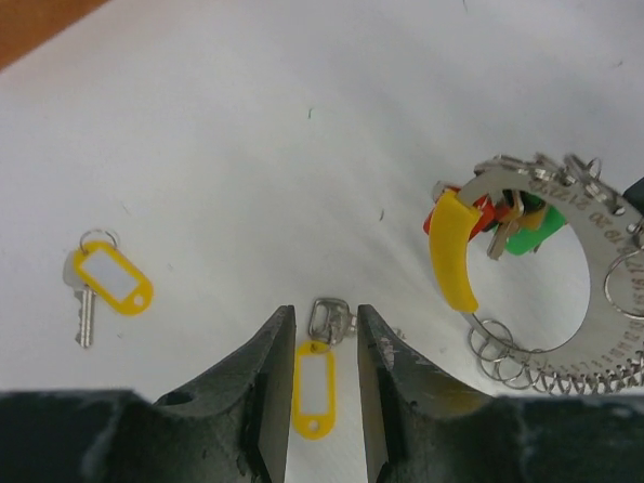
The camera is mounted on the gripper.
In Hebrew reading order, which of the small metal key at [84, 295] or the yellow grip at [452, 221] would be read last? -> The small metal key.
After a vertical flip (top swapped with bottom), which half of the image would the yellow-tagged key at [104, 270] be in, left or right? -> Left.
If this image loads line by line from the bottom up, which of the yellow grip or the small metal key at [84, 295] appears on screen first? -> The small metal key.
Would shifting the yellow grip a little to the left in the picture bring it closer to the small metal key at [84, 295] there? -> Yes.
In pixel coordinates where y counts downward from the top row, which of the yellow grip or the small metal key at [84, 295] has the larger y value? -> The small metal key.
